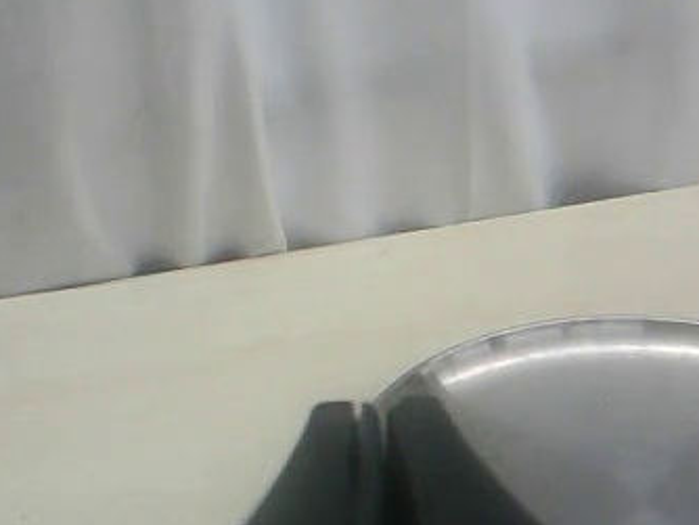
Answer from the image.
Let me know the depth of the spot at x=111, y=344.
From the look of it, the spot at x=111, y=344 is 24 in from the camera.
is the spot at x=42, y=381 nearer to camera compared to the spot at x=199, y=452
No.
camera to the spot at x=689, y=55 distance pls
The distance between the lens and the spot at x=689, y=55 is 27 in.
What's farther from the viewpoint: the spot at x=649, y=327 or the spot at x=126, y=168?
Ranking the spot at x=649, y=327 and the spot at x=126, y=168 by depth, the farther comes out as the spot at x=126, y=168.
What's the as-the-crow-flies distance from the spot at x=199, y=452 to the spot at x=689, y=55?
As the crow flies, the spot at x=199, y=452 to the spot at x=689, y=55 is 17 in.
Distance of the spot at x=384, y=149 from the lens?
The distance from the camera to the spot at x=384, y=149 is 27 in.
